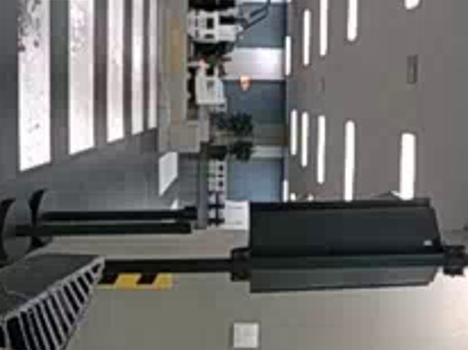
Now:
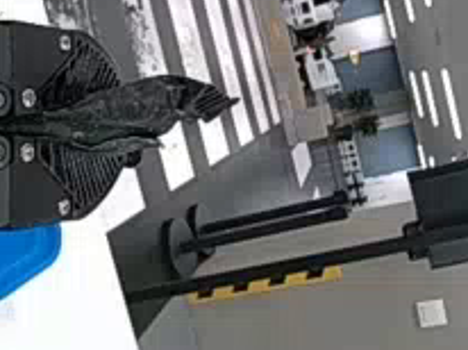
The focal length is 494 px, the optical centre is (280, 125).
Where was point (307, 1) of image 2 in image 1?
[213, 17]
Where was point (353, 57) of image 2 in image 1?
[243, 83]
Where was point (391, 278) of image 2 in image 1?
[216, 296]
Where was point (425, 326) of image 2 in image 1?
[237, 347]
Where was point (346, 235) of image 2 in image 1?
[186, 248]
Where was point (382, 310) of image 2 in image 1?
[202, 325]
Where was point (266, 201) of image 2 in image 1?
[121, 201]
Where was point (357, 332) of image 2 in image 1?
[173, 343]
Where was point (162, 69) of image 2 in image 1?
[44, 46]
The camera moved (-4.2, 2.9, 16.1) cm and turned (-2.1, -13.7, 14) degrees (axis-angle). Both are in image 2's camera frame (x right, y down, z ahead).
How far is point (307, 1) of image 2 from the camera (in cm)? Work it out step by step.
Same point in image 1: (213, 17)
Lens distortion: small
Without the rotation = (213, 17) rotated by (2.1, 13.7, -14) degrees = (304, 4)
Disparity in x = 304 - 307 = -3 px, too small to triangulate
Depth ≈ 907.7 cm
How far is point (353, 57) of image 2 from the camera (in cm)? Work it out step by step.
Same point in image 1: (243, 83)
Lens distortion: small
Without the rotation = (243, 83) rotated by (2.1, 13.7, -14) degrees = (349, 60)
Disparity in x = 349 - 353 = -4 px, too small to triangulate
Depth ≈ 1177.3 cm
